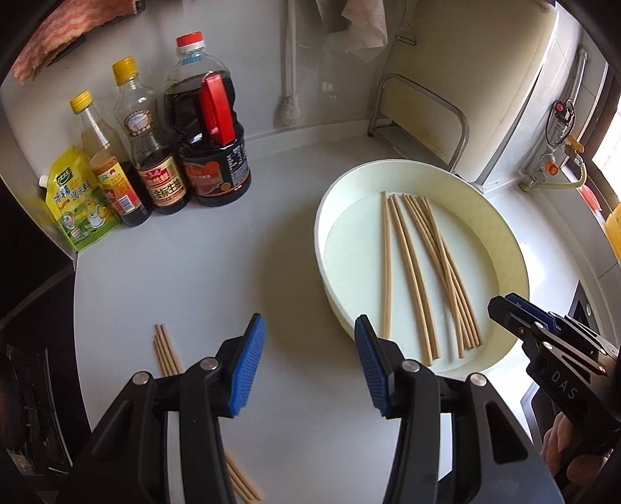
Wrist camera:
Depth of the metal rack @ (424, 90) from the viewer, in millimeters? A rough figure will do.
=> 286 millimeters
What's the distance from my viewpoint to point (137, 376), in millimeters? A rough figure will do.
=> 62 millimeters
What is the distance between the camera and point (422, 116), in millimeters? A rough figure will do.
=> 326 millimeters
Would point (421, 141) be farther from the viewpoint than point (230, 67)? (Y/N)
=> Y
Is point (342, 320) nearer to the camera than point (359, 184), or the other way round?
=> point (342, 320)
